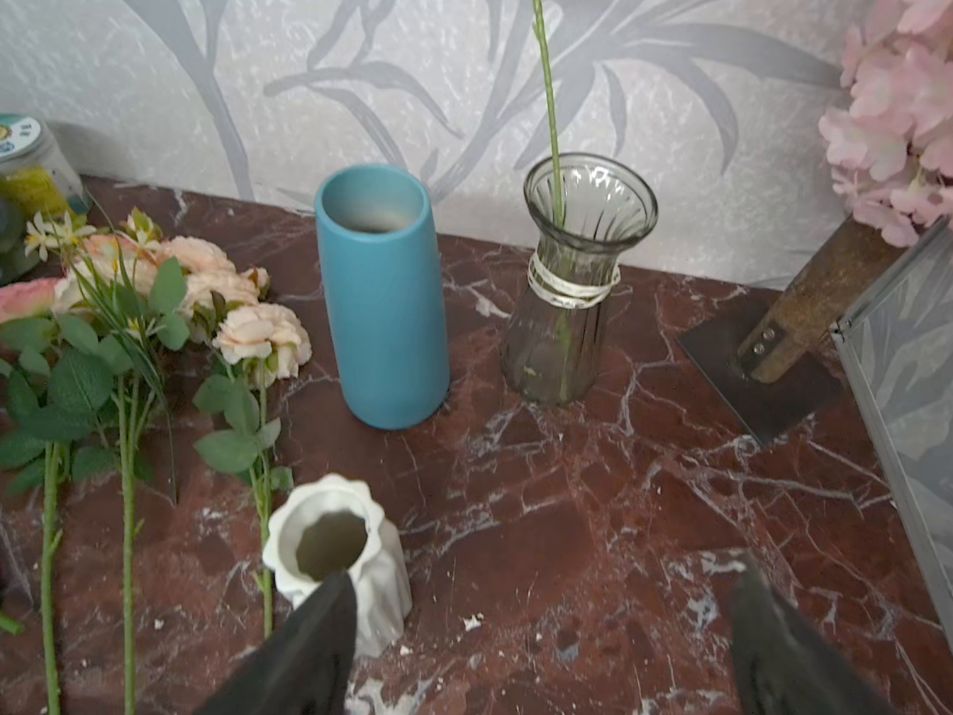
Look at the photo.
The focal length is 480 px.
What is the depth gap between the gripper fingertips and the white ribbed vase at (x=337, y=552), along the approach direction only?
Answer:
11.9 cm
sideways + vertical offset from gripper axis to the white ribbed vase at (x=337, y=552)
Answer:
11.3 cm to the left; 13.7 cm down
